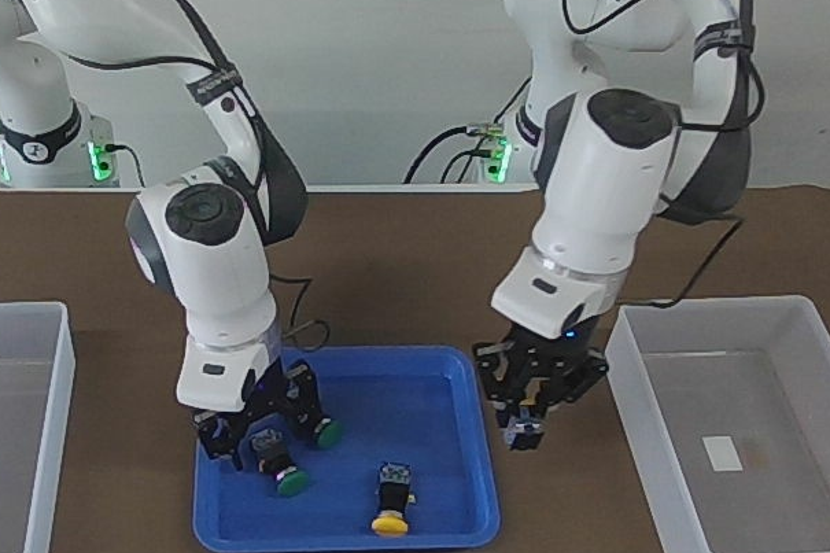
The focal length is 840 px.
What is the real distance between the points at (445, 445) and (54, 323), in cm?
47.2
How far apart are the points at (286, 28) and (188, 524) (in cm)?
117.7
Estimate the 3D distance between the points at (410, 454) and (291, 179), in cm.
36.4
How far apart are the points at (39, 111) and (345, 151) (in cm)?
92.5
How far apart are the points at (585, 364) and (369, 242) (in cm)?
33.7
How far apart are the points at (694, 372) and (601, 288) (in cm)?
16.2
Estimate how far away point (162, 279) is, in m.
0.79
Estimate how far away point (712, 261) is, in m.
1.18
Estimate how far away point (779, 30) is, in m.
1.78
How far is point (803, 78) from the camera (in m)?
1.88
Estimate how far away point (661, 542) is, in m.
0.92
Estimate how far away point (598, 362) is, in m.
1.07
